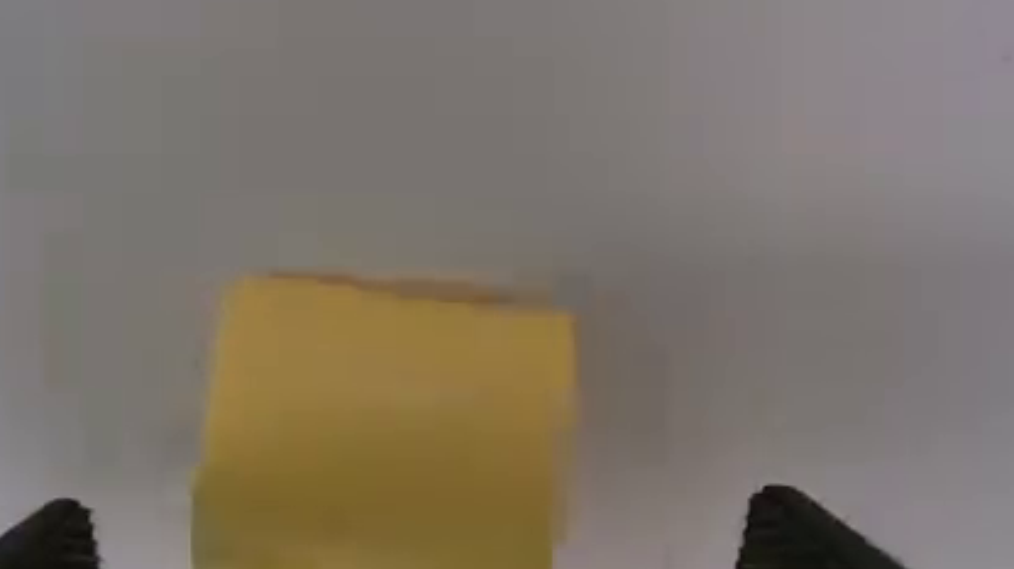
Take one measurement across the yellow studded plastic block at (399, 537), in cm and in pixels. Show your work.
True size ≈ 3.1 cm
Opposite edges: (192, 512), (553, 557)
Size in pixels = √((553 - 192)² + (557 - 512)²) = 364 px
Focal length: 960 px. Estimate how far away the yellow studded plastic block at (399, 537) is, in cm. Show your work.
Depth = focal length · true size / size in pixels = 960 · 3.1 / 364 = 8.2 cm
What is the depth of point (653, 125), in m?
0.09
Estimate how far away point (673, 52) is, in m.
0.08
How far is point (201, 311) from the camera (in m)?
0.10
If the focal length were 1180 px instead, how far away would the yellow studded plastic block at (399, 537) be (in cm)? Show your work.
Depth = focal length · true size / size in pixels = 1180 · 3.1 / 364 = 10.0 cm
